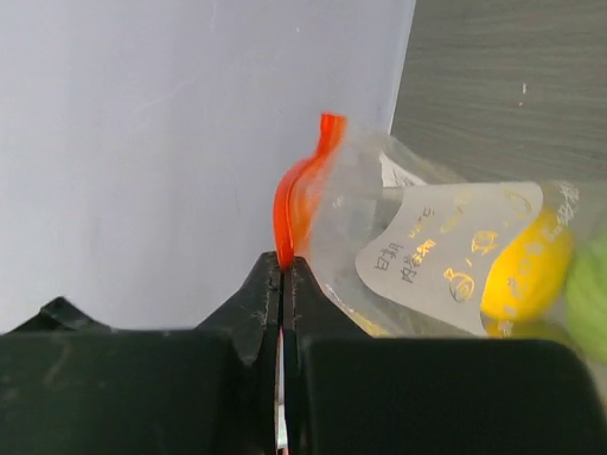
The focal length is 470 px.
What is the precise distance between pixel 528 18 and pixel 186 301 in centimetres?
64.2

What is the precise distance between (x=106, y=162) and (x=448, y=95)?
0.50 metres

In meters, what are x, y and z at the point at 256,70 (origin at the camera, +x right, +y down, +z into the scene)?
(-0.073, -0.243, 0.709)

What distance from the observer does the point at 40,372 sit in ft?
0.11

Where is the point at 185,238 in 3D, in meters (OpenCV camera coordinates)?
(-0.191, 0.018, 0.750)

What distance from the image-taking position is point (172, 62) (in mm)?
654

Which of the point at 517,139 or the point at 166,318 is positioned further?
the point at 166,318

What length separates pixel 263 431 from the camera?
64mm

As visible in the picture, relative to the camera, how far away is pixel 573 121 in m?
0.48

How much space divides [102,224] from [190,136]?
0.18 metres

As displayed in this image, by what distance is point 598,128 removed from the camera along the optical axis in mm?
457

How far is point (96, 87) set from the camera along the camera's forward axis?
617mm

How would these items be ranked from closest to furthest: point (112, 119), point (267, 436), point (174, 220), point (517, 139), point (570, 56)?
1. point (267, 436)
2. point (570, 56)
3. point (517, 139)
4. point (112, 119)
5. point (174, 220)

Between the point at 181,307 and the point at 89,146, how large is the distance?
1.003 feet

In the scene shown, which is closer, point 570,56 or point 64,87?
point 570,56

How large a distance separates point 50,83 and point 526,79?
592 millimetres

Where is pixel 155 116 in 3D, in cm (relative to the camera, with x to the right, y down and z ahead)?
(-21.6, -16.2, 66.9)

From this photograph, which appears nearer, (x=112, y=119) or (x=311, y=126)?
(x=112, y=119)

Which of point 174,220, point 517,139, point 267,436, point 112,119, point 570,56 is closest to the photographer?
point 267,436

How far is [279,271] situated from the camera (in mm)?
127

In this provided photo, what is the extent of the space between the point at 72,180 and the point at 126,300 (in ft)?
0.69

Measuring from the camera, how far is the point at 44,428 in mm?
31

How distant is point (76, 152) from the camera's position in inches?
24.96
